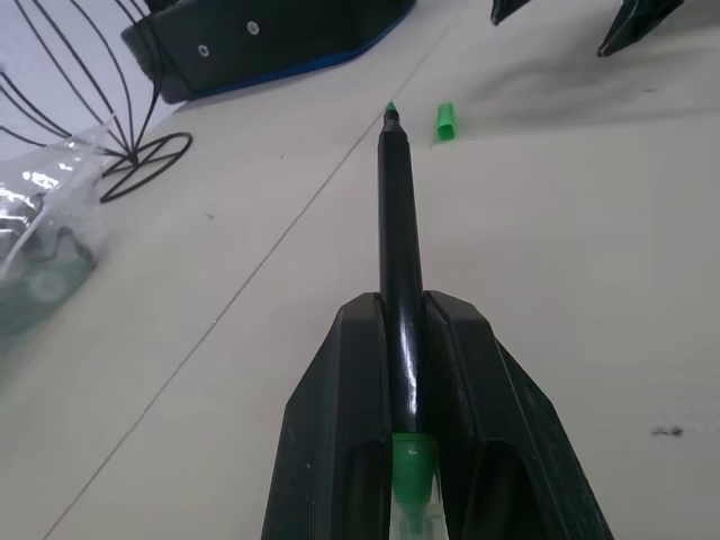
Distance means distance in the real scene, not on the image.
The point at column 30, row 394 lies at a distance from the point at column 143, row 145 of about 366 millimetres.
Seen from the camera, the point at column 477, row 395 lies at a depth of 63 millimetres.
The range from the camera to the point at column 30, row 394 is 239 millimetres.
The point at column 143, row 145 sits 523 millimetres from the camera.
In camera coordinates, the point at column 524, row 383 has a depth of 68 millimetres.
